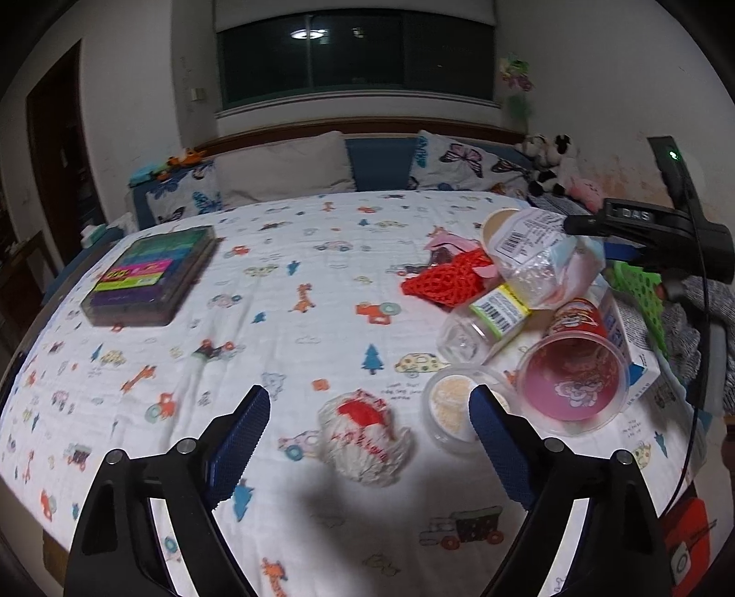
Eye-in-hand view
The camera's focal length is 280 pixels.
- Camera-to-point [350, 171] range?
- About 44.7 in.
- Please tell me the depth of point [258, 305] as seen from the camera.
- About 12.1 in.
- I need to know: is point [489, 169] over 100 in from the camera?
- No.
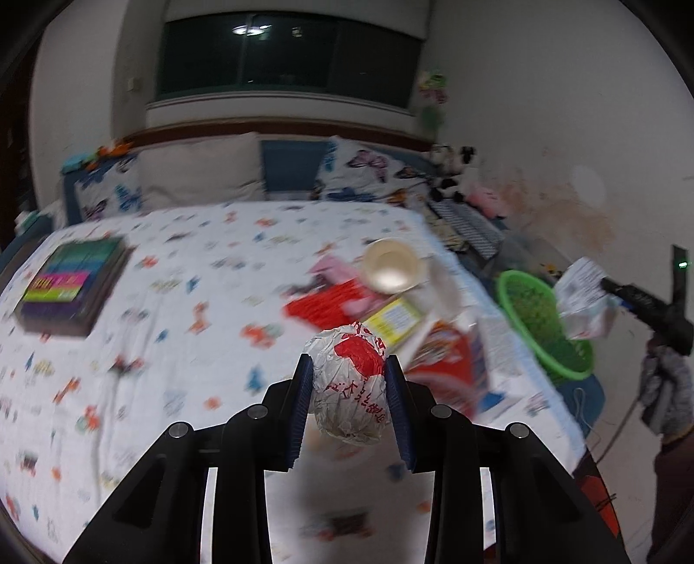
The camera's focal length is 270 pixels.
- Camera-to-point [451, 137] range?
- About 56.0 in.
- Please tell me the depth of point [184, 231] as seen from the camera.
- About 17.2 in.
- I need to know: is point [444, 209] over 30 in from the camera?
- Yes.
